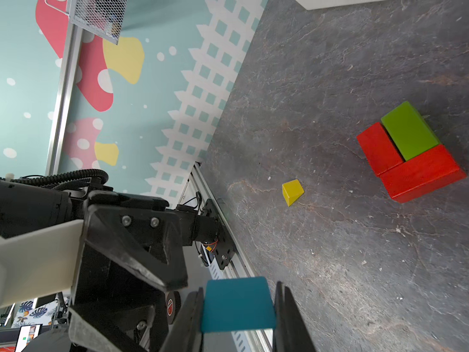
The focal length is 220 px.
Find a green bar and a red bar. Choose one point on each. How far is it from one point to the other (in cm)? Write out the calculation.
Green bar: pixel (414, 138), depth ≈ 23.2 cm
Red bar: pixel (431, 171), depth ≈ 21.4 cm
Difference in the image plane ≈ 3.4 cm
Depth difference = 23.2 - 21.4 = 1.8 cm
Total distance = √(difference in the image plane² + depth difference²) = √(3.4² + 1.8²) = 3.8 cm
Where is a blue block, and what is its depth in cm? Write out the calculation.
Location: (238, 308)
Edge pixels: (235, 279), (239, 330)
Size in pixels = √((239 - 235)² + (330 - 279)²) = 51 px
Actual size ≈ 2.1 cm
Distance from the camera = focal length · actual size / size in pixels = 220 · 2.1 / 51 = 9.1 cm
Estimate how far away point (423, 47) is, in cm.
26.8
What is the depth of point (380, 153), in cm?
25.7
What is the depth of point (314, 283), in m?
0.324
